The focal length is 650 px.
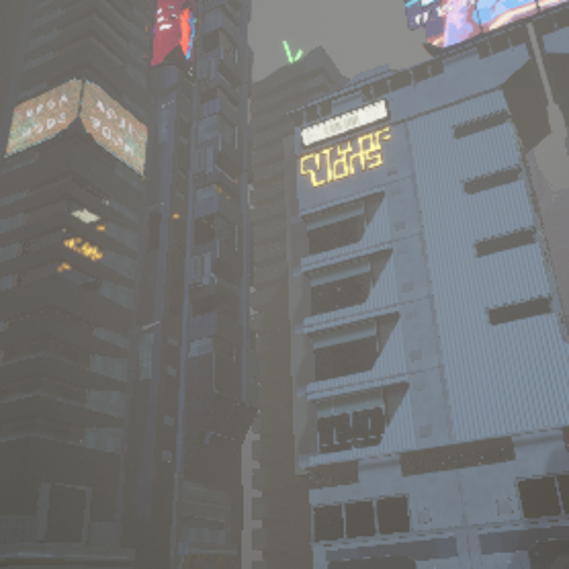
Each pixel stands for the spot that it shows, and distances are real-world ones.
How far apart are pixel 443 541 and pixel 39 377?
30.7 meters

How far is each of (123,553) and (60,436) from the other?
9.35 m

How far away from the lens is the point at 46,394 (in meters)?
48.2

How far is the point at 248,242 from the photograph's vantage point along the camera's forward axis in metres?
64.5

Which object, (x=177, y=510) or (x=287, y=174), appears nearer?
(x=177, y=510)

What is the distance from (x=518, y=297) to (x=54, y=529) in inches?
1437

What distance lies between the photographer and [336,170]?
2466 inches

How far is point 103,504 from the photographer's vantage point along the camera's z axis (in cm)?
4970

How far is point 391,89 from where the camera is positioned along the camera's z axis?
213ft

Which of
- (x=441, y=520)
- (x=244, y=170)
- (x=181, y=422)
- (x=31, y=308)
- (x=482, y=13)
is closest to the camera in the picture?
(x=441, y=520)

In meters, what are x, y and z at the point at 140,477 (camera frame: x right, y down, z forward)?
(-10.58, 14.39, 51.08)

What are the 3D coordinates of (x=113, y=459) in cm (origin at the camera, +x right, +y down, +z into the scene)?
(-1266, 1308, 5150)

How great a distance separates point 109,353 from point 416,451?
2527 cm

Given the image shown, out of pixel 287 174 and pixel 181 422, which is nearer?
pixel 181 422

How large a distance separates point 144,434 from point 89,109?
2842 cm

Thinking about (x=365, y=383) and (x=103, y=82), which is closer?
(x=365, y=383)

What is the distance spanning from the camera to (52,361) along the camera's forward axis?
4849 cm

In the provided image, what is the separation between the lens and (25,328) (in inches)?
1970

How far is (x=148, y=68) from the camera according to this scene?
67.0 metres

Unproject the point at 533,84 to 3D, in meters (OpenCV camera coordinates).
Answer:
(23.59, -18.91, 59.17)

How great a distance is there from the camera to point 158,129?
2599 inches

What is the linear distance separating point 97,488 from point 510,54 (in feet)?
165

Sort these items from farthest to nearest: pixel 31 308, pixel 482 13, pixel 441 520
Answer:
pixel 482 13 > pixel 31 308 > pixel 441 520
